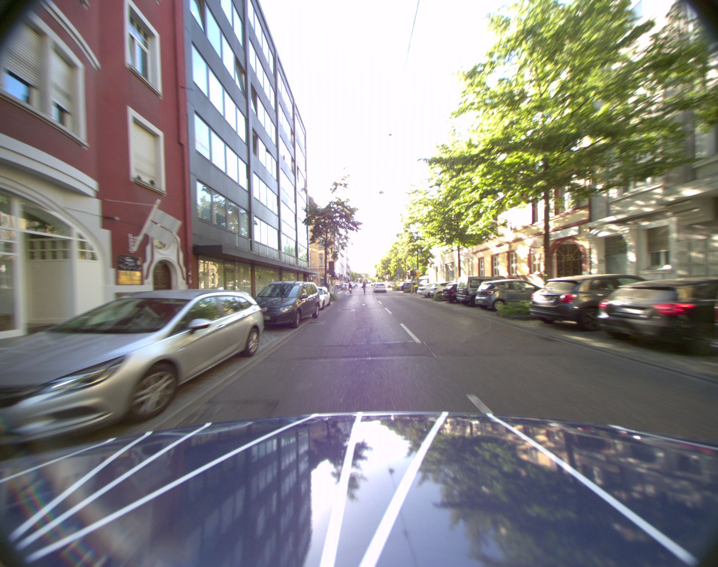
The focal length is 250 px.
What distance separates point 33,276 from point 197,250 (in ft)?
15.8

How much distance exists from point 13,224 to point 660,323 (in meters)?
13.3

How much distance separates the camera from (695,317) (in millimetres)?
4705

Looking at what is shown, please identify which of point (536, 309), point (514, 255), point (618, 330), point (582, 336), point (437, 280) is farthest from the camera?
point (437, 280)

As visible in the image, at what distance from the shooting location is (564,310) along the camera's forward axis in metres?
7.20

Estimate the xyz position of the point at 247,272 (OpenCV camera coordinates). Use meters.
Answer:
(-7.28, -0.90, 16.23)

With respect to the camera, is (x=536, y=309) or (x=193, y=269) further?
(x=193, y=269)

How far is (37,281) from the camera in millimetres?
6368

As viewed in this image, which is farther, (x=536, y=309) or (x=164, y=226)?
(x=536, y=309)

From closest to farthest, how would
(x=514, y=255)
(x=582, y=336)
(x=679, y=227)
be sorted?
(x=582, y=336)
(x=679, y=227)
(x=514, y=255)

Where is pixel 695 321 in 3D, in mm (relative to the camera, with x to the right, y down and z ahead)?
(6161, 638, 4633)

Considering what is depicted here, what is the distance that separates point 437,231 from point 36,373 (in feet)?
57.6

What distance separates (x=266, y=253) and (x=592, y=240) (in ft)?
61.0

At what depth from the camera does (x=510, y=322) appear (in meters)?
9.83

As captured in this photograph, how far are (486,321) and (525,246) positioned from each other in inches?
471

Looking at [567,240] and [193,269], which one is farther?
[567,240]

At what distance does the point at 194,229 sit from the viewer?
1113cm

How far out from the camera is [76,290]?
6472mm

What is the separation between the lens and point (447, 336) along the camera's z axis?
7792 mm

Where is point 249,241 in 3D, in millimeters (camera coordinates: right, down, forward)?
(-6115, -2468, 13951)

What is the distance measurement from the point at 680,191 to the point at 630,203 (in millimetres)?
2821

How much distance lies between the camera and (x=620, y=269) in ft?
41.1

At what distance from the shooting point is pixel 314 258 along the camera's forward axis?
2056 inches
